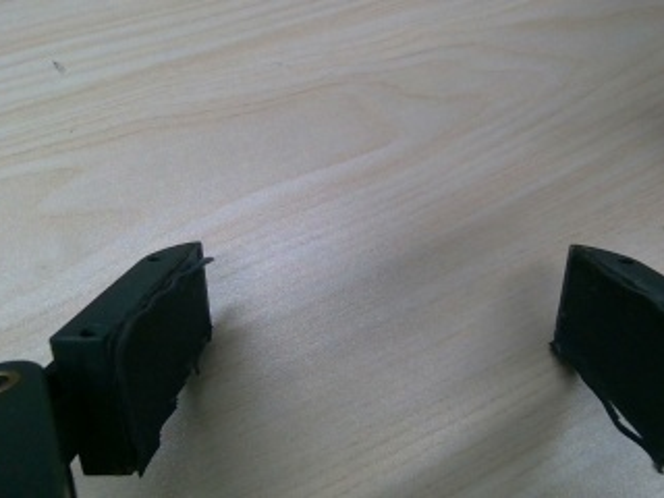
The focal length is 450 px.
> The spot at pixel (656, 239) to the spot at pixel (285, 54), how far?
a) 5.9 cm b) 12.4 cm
b)
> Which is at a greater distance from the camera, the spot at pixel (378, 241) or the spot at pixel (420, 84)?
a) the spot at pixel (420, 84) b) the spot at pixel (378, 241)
a)
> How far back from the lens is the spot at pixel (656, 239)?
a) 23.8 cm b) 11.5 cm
b)
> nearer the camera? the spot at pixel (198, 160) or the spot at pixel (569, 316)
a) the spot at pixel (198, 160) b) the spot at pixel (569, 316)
b)
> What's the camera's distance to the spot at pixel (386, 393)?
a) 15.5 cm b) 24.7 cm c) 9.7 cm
c)
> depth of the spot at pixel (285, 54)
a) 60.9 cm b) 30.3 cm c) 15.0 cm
c)
